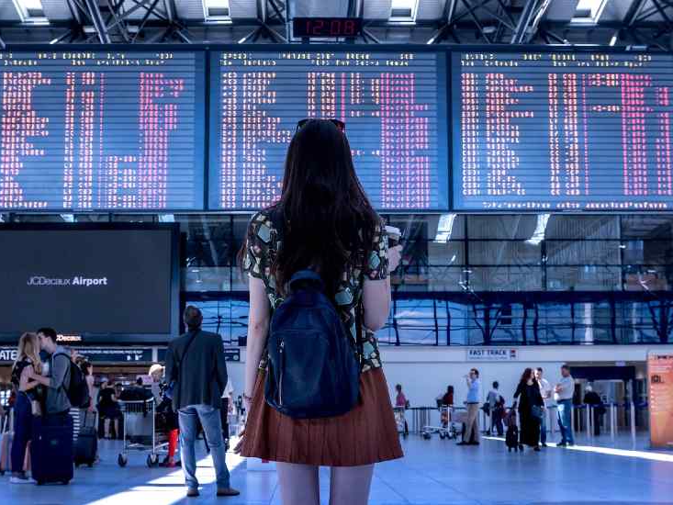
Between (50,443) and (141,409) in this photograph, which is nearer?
(50,443)

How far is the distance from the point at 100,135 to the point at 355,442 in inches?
436

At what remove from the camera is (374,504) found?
6.76 metres

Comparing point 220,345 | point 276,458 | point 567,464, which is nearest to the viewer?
point 276,458

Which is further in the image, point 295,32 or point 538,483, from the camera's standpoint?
point 295,32

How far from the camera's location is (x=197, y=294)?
1143 inches

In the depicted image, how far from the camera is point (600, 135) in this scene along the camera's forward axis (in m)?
12.6

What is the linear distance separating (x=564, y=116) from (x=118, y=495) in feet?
26.0

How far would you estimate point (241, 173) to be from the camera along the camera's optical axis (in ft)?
40.8

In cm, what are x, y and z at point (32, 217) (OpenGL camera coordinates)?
(-915, 106, -2797)

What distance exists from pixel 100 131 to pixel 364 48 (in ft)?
12.3

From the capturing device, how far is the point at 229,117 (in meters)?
12.6

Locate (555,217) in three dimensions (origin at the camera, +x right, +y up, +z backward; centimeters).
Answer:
(716, 116, -3043)

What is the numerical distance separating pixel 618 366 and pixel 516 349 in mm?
3502

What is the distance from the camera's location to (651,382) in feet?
51.7

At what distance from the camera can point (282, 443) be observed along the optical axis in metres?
2.17

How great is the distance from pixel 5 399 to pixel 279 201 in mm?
28257

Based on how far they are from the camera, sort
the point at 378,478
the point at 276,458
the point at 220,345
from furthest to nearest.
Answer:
the point at 378,478 > the point at 220,345 > the point at 276,458

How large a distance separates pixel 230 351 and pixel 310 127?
79.4 ft

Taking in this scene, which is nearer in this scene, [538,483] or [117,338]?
[538,483]

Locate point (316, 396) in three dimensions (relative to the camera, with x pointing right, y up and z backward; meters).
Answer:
(-0.05, -0.32, -2.07)

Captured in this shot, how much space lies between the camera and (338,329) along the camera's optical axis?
2.13 m

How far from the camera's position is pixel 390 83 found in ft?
41.4
